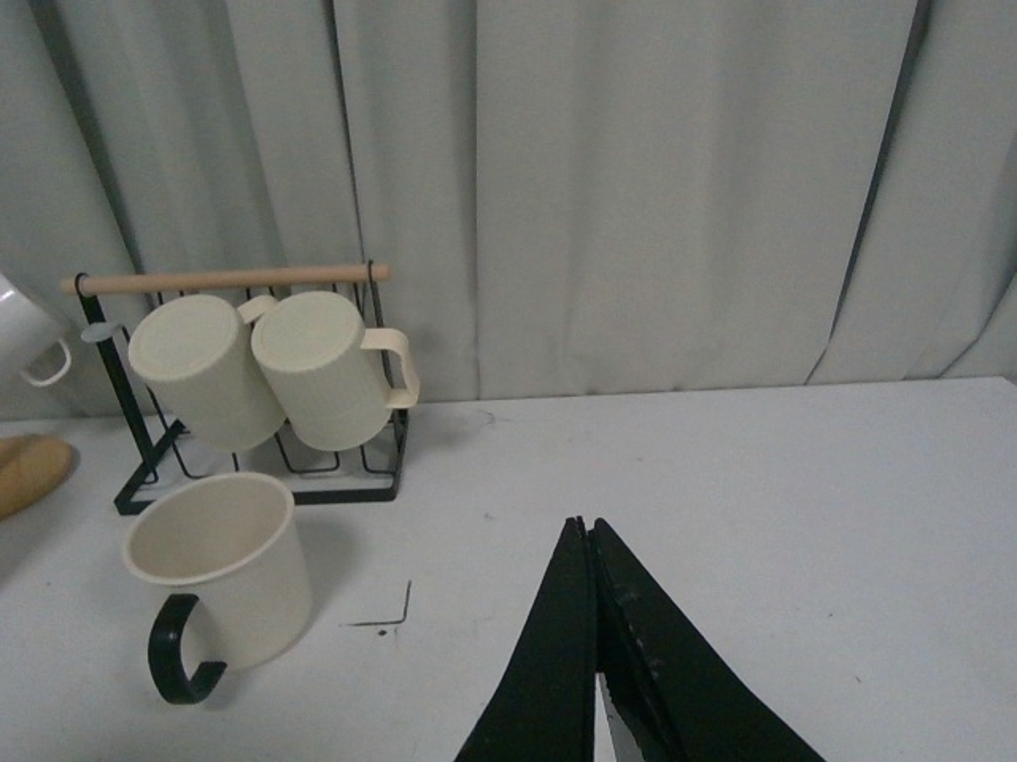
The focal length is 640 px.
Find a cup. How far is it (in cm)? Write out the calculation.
Position in the image: (216, 546)
Edges: (197, 482), (242, 669)
Apparent size = sqrt((242 - 197)^2 + (669 - 482)^2) = 192 px
Physical size: about 11.6 cm
Depth = focal length * physical size / apparent size = 640 * 11.6 / 192 = 38.7 cm
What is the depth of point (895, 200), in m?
0.54
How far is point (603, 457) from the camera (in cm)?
56.0
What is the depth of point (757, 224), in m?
0.55
